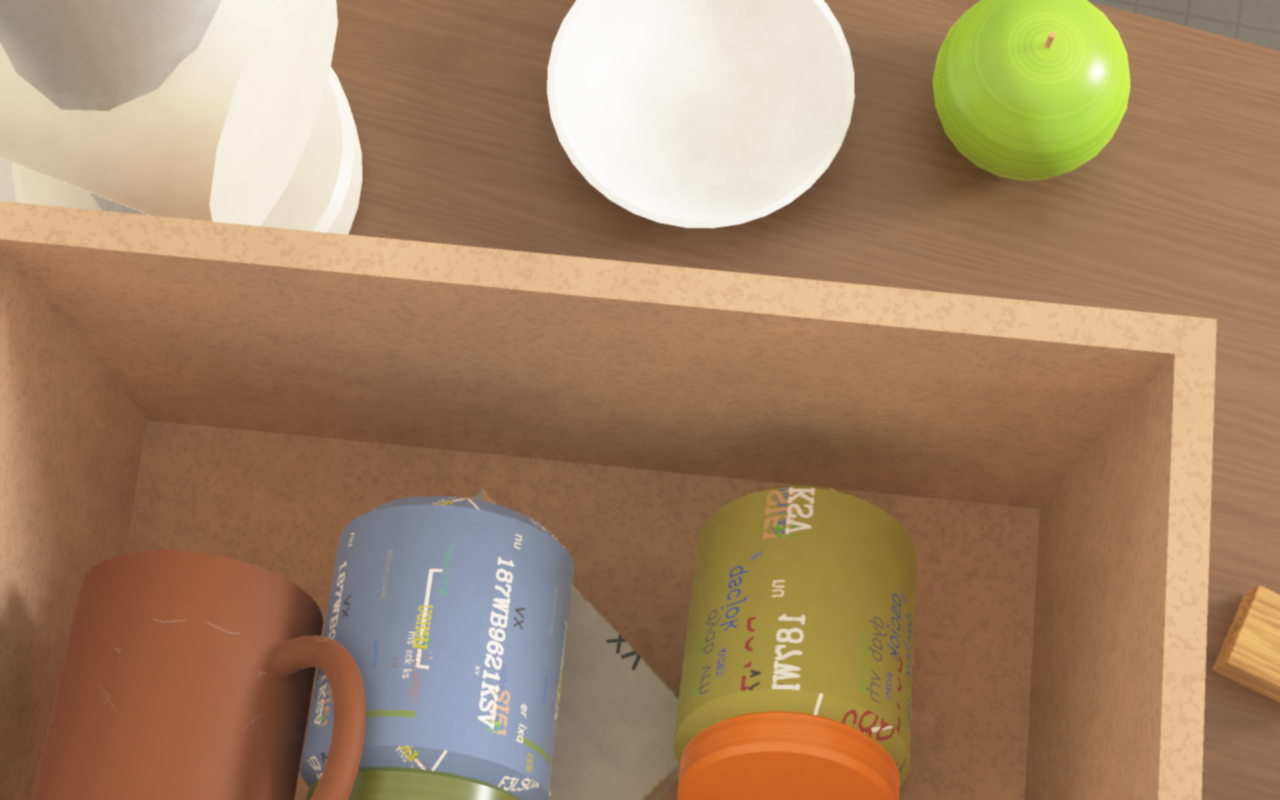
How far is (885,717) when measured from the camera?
69.2cm

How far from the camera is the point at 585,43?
88.6 cm

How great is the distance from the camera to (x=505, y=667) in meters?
0.674

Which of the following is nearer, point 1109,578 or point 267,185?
point 1109,578

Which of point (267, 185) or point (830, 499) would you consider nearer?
point (830, 499)

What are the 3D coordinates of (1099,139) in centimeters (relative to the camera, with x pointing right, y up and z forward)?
(18.0, 10.2, 84.5)

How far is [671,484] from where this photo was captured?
33.55 inches

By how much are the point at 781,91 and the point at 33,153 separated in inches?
12.17

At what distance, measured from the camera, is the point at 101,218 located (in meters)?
0.650

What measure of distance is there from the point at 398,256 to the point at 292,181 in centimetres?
21.7

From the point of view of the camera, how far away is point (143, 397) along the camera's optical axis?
0.822 m

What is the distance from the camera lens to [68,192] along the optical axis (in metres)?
0.849

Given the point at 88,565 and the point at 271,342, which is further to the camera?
the point at 88,565

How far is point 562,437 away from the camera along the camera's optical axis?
816mm

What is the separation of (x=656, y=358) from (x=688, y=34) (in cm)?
24.5

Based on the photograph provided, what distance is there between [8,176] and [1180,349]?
49.4 cm

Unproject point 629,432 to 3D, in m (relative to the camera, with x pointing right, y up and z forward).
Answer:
(-0.004, -0.012, 0.799)
